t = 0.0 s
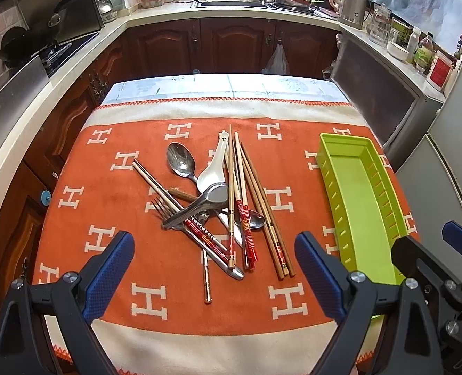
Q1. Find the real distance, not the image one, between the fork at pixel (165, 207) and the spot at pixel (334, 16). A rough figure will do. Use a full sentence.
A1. The estimated distance from the spot at pixel (334, 16) to the fork at pixel (165, 207) is 137 centimeters.

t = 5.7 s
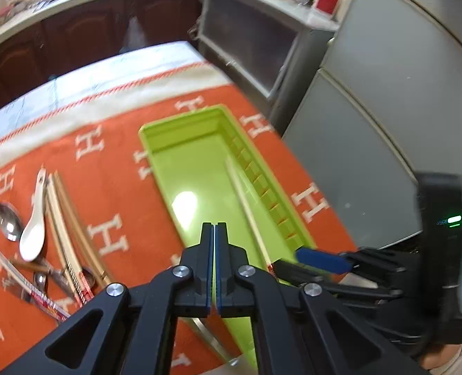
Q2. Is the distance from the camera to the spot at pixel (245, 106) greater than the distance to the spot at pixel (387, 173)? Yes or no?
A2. no

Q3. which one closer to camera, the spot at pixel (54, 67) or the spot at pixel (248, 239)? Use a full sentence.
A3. Weighing the spot at pixel (54, 67) against the spot at pixel (248, 239) for camera distance, the nearer is the spot at pixel (248, 239).

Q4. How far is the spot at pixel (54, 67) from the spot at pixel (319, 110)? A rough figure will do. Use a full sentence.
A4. The Euclidean distance from the spot at pixel (54, 67) to the spot at pixel (319, 110) measures 107 centimeters.

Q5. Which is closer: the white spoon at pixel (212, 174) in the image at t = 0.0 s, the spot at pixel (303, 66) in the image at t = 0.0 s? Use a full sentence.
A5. Between the white spoon at pixel (212, 174) in the image at t = 0.0 s and the spot at pixel (303, 66) in the image at t = 0.0 s, the one more in the foreground is the white spoon at pixel (212, 174) in the image at t = 0.0 s.

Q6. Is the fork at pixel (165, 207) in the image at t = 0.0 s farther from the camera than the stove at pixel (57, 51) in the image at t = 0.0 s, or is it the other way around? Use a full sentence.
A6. Given the fork at pixel (165, 207) in the image at t = 0.0 s and the stove at pixel (57, 51) in the image at t = 0.0 s, the farther one from the lens is the stove.

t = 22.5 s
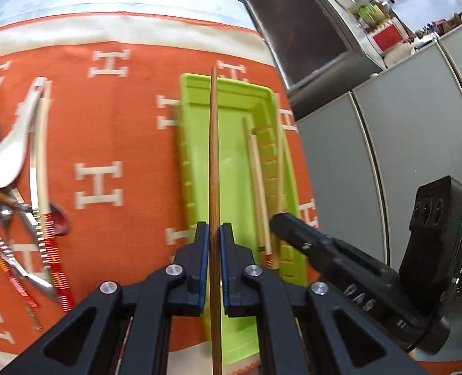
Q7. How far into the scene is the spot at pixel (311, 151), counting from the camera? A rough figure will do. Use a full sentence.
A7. The estimated depth of the spot at pixel (311, 151) from the camera is 69 centimeters.

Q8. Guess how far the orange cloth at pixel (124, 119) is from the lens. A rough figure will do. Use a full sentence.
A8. The orange cloth at pixel (124, 119) lies at roughly 20 centimeters from the camera.

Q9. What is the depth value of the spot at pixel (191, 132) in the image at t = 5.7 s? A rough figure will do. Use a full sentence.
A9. The spot at pixel (191, 132) in the image at t = 5.7 s sits 29 centimeters from the camera.

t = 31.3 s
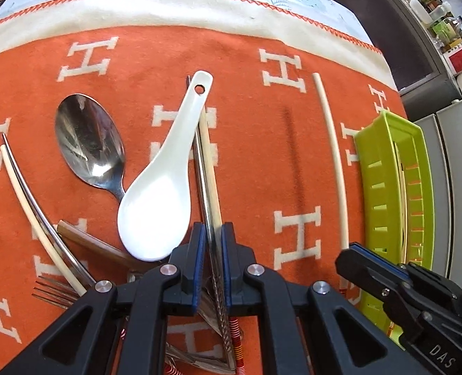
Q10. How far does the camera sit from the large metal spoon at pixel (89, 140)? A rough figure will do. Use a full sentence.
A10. The depth of the large metal spoon at pixel (89, 140) is 10 centimeters.

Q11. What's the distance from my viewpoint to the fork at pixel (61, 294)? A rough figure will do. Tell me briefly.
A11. The depth of the fork at pixel (61, 294) is 10 centimeters.

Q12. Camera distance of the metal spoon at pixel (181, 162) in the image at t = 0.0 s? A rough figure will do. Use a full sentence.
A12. The distance between the lens and the metal spoon at pixel (181, 162) in the image at t = 0.0 s is 33 centimeters.

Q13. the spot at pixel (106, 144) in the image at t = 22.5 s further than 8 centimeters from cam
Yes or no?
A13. yes

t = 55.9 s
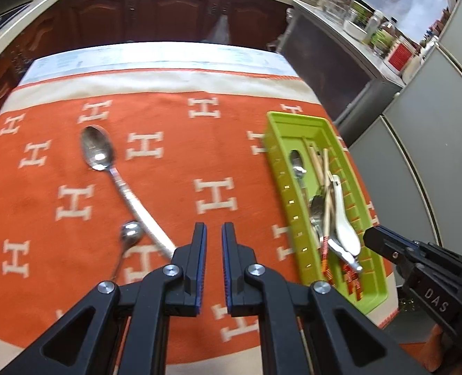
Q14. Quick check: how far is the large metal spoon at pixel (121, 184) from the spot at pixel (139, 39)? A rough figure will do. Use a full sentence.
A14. The large metal spoon at pixel (121, 184) and the spot at pixel (139, 39) are 88 centimeters apart.

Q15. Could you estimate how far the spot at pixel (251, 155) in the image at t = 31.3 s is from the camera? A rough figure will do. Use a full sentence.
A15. In camera coordinates, the spot at pixel (251, 155) in the image at t = 31.3 s has a depth of 15 centimeters.

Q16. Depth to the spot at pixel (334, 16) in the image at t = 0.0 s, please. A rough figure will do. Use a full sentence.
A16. The camera sees the spot at pixel (334, 16) in the image at t = 0.0 s at a depth of 85 centimeters.

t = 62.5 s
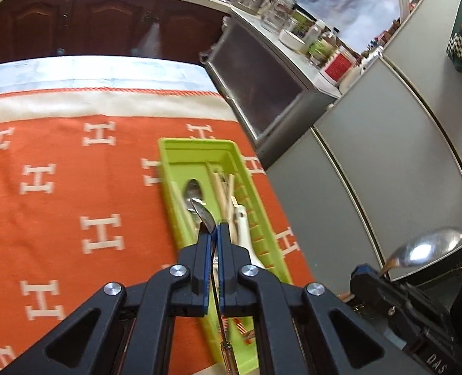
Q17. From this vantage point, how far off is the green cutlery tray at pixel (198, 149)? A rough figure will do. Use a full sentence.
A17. The camera is separated from the green cutlery tray at pixel (198, 149) by 30 centimeters.

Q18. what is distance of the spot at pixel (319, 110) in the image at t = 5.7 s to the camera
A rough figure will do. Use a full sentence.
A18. Along the camera's viewing axis, the spot at pixel (319, 110) in the image at t = 5.7 s is 59 centimeters out.

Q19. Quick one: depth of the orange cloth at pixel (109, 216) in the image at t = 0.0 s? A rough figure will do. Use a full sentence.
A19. The distance between the camera and the orange cloth at pixel (109, 216) in the image at t = 0.0 s comes out to 29 centimeters.

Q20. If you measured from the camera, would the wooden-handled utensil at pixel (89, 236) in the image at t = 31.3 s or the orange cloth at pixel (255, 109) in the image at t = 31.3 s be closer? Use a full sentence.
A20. The nearer to the camera, of the wooden-handled utensil at pixel (89, 236) in the image at t = 31.3 s and the orange cloth at pixel (255, 109) in the image at t = 31.3 s, is the wooden-handled utensil.

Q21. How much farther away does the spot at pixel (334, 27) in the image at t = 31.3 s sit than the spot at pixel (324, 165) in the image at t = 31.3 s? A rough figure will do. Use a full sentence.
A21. How much farther the spot at pixel (334, 27) in the image at t = 31.3 s is than the spot at pixel (324, 165) in the image at t = 31.3 s from the camera: 6 centimeters.

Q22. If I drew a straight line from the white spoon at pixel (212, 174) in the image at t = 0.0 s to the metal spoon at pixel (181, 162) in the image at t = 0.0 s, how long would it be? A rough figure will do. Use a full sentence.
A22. The segment joining the white spoon at pixel (212, 174) in the image at t = 0.0 s and the metal spoon at pixel (181, 162) in the image at t = 0.0 s has a length of 5 centimeters.

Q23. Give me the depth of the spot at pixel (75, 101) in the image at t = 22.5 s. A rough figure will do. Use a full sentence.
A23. The spot at pixel (75, 101) in the image at t = 22.5 s sits 17 centimeters from the camera.

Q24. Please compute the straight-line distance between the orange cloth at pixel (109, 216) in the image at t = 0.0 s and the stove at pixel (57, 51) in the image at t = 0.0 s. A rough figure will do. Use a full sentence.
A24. The estimated distance from the stove at pixel (57, 51) in the image at t = 0.0 s to the orange cloth at pixel (109, 216) in the image at t = 0.0 s is 73 centimeters.

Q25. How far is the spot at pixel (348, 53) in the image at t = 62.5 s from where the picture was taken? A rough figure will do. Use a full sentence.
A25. The spot at pixel (348, 53) in the image at t = 62.5 s lies at roughly 60 centimeters from the camera.

